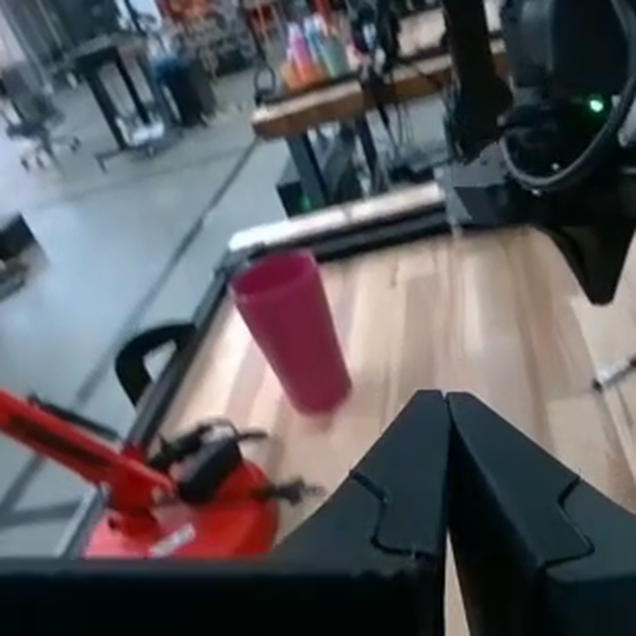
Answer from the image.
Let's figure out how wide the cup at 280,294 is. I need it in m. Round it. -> 0.07 metres
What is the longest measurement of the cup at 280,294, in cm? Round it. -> 14 centimetres
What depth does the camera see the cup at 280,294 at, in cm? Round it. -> 53 centimetres
